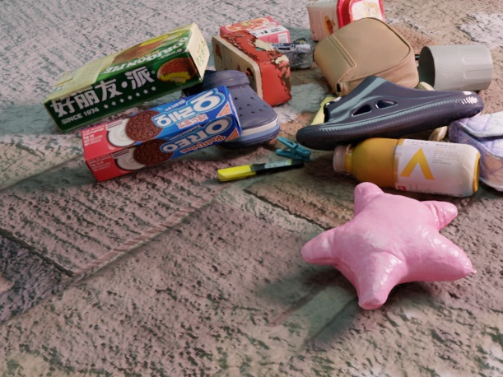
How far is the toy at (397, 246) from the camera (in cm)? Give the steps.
Endpoints: (300, 253), (465, 253)
Actual size ≈ 18.0 cm
Size in the image = 465 - 300 = 165 px
Focal length ≈ 760 px
Distance from the camera = focal length * actual size / size in the image = 760 * 18.0 / 165 = 82.9 cm
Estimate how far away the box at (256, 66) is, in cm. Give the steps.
Endpoints: (212, 37), (291, 90)
Actual size ≈ 15.8 cm
Size in the image = sqrt((291 - 212)^2 + (90 - 37)^2) = 95 px
Distance from the camera = focal length * actual size / size in the image = 760 * 15.8 / 95 = 126.4 cm
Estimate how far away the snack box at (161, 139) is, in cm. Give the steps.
Endpoints: (84, 158), (236, 110)
Actual size ≈ 21.6 cm
Size in the image = sqrt((236 - 84)^2 + (158 - 110)^2) = 159 px
Distance from the camera = focal length * actual size / size in the image = 760 * 21.6 / 159 = 103.2 cm
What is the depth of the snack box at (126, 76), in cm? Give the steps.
Endpoints: (44, 107), (207, 47)
Actual size ≈ 26.8 cm
Size in the image = sqrt((207 - 44)^2 + (107 - 47)^2) = 174 px
Distance from the camera = focal length * actual size / size in the image = 760 * 26.8 / 174 = 117.1 cm
